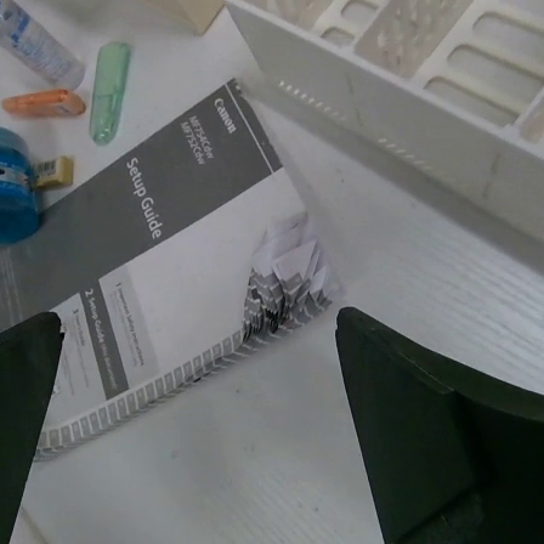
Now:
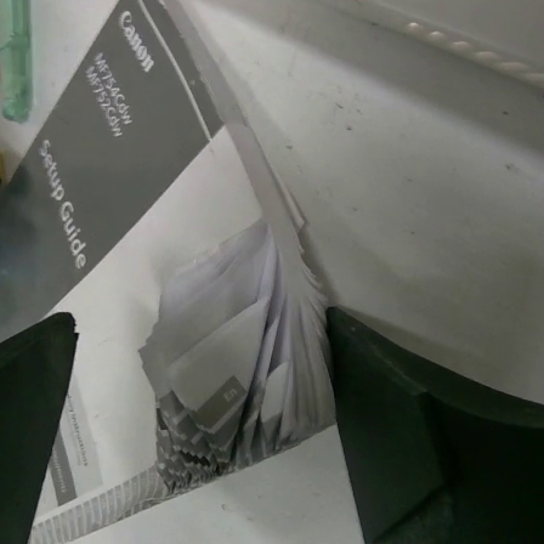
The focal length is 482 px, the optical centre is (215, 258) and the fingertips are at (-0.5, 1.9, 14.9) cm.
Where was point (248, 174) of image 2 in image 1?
[296, 190]
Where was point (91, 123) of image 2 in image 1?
[180, 153]
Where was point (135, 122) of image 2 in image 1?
[216, 157]
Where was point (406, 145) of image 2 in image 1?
[371, 192]
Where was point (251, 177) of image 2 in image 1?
[299, 192]
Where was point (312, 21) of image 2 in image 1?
[330, 129]
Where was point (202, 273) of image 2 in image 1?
[285, 225]
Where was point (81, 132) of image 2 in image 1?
[169, 158]
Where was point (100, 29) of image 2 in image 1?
[196, 103]
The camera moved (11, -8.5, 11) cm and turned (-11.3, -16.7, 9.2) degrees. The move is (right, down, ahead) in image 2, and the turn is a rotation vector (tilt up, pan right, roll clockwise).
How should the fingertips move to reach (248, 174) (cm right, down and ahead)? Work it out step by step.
Match in image 1: (296, 190)
Lens distortion: small
With the camera's turn undone = (296, 190) rotated by (11.3, 16.7, -9.2) degrees = (439, 50)
Shift in x = 439 - 248 = 191 px
Pixels from centre = 439 - 215 = 224 px
Depth = (focal length * move right - pixels from centre * move ahead) / shift = (482 * 11 - 224 * 11) / 191 = (5302 - 2464) / 191 = 2838 / 191 = 14.9 cm
Right of the camera = (x - centre x) * depth / focal length = (248 - 215) * 14.9 / 482 = 1.0 cm
Down from the camera = (y - centre y) * depth / focal length = (174 - 258) * 14.9 / 482 = -2.6 cm
Offset = (right, down, depth) - fingertips = (1.0, -2.6, 14.9) - (-0.5, 1.9, 14.9) = (1.5, -4.5, 0.0) cm
If I closed now, would that point be between the fingertips? no
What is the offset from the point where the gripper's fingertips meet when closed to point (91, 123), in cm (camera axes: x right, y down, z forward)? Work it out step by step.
Match in image 1: (180, 153)
Lens distortion: small
With the camera's turn undone = (180, 153) rotated by (11.3, 16.7, -9.2) degrees = (298, 40)
Shift in x = 298 - 91 = 207 px
Pixels from centre = 298 - 215 = 83 px
Depth = (focal length * move right - pixels from centre * move ahead) / shift = (482 * 11 - 83 * 11) / 207 = (5302 - 913) / 207 = 4389 / 207 = 21.2 cm
Right of the camera = (x - centre x) * depth / focal length = (91 - 215) * 21.2 / 482 = -5.5 cm
Down from the camera = (y - centre y) * depth / focal length = (123 - 258) * 21.2 / 482 = -5.9 cm
Offset = (right, down, depth) - fingertips = (-5.5, -5.9, 21.2) - (-0.5, 1.9, 14.9) = (-5.0, -7.8, 6.3) cm
If I closed now, would that point be between the fingertips? no
